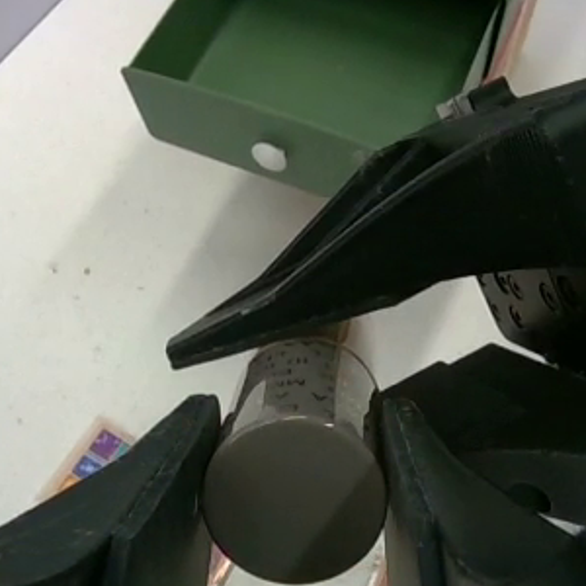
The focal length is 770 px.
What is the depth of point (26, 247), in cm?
61.4
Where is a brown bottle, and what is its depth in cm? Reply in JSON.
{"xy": [293, 489], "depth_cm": 12.7}
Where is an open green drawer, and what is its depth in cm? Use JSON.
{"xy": [323, 34], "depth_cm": 50.6}
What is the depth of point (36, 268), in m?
0.605
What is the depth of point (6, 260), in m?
0.608
